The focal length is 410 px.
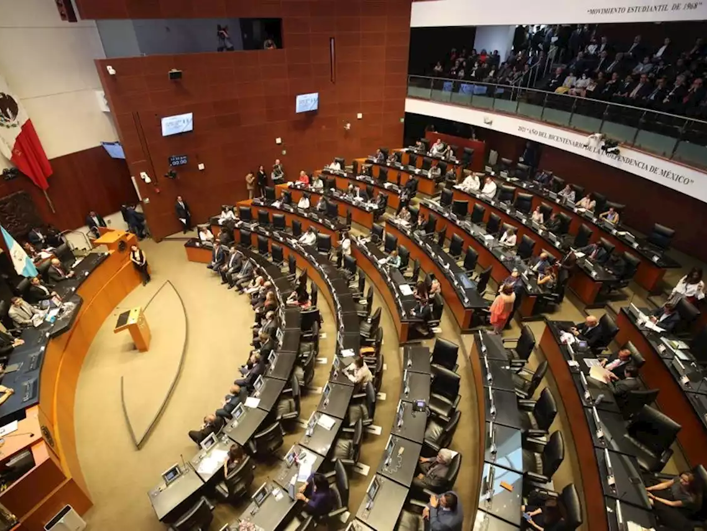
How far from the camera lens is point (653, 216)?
12.4m

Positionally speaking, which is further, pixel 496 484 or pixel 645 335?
pixel 645 335

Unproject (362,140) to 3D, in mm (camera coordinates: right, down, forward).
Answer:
(417, -5804, 18911)

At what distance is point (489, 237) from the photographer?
11.3 metres

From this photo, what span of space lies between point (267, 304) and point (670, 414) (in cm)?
798

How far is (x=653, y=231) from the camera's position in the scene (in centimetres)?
1042

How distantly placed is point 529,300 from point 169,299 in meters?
9.71

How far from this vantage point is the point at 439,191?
16.1m

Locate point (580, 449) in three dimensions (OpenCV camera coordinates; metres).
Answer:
(3.51, 2.84, 6.39)

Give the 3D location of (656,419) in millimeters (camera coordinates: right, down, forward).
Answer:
(4221, 2139, 5778)

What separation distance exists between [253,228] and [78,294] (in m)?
5.51

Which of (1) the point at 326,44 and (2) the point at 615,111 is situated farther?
(1) the point at 326,44

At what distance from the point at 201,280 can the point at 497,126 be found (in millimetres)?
11874

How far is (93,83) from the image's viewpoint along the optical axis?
44.4 feet

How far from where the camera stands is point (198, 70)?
14078mm

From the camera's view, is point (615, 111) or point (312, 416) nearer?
point (312, 416)

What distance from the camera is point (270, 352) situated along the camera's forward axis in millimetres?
8171

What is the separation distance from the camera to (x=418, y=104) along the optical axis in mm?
18347

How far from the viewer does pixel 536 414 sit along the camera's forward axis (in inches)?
256

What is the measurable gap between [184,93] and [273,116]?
3.52 meters

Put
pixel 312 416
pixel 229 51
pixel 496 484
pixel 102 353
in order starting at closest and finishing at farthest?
1. pixel 496 484
2. pixel 312 416
3. pixel 102 353
4. pixel 229 51

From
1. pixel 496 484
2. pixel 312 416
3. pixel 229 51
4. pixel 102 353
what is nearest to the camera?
pixel 496 484

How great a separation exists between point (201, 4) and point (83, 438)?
13.3m
